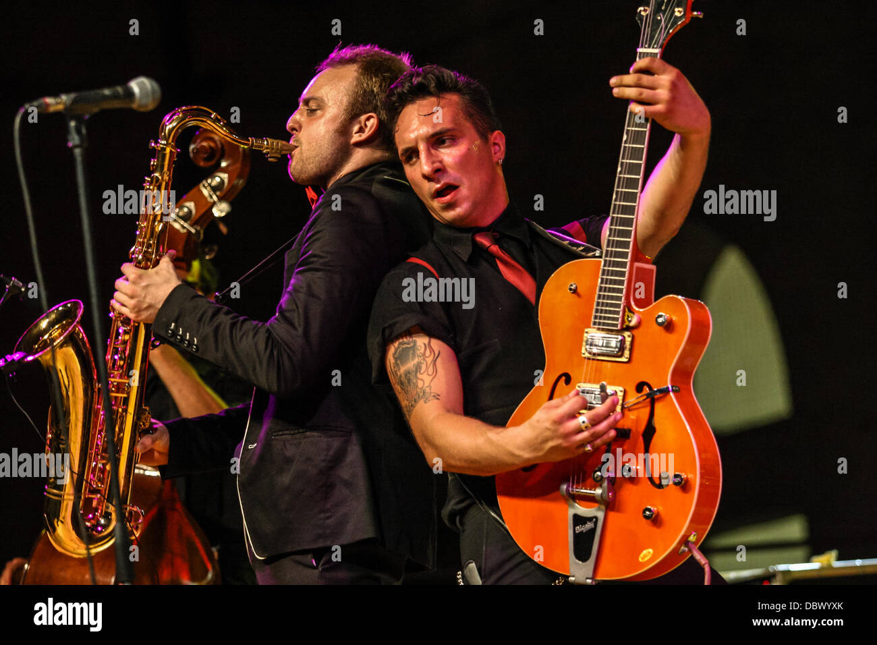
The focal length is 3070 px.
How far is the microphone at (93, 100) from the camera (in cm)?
437.8
